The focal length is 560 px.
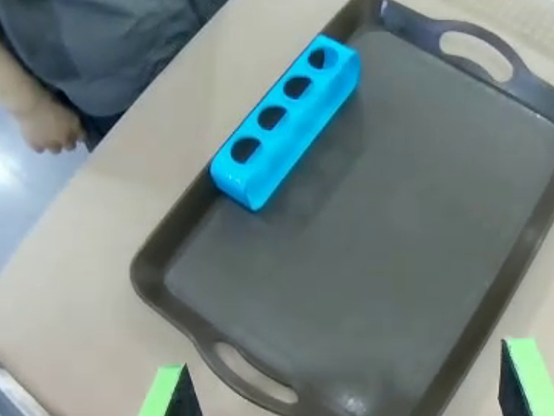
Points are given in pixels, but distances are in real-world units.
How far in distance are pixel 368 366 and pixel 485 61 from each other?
1.082 ft

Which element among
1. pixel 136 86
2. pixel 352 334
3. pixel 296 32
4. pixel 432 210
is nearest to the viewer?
pixel 352 334

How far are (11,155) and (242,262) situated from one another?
146.4cm

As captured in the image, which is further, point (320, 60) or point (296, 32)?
point (296, 32)

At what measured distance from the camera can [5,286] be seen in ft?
1.682

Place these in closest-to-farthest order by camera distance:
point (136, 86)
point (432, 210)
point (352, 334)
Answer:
point (352, 334)
point (432, 210)
point (136, 86)

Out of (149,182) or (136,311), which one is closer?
(136,311)

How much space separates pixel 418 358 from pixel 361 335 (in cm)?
5.2

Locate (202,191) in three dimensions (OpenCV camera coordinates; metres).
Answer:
(-0.067, -0.015, 0.500)

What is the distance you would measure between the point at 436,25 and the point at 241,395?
40.8cm

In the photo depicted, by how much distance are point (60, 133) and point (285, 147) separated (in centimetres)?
36.0

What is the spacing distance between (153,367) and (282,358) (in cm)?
11.5

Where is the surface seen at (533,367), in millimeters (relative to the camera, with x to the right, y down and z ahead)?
(59, 37, 116)

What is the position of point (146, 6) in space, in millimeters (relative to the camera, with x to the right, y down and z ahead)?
(-143, -218, 565)

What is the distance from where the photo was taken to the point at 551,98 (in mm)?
505

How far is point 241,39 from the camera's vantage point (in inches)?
23.20

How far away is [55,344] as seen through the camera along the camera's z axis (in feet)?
1.592

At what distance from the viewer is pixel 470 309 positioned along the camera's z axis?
1.490 feet

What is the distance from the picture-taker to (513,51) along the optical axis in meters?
0.509

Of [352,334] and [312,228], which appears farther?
[312,228]

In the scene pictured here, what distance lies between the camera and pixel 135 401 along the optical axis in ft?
1.505

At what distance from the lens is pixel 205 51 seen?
23.13 inches

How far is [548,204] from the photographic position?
46.1 centimetres
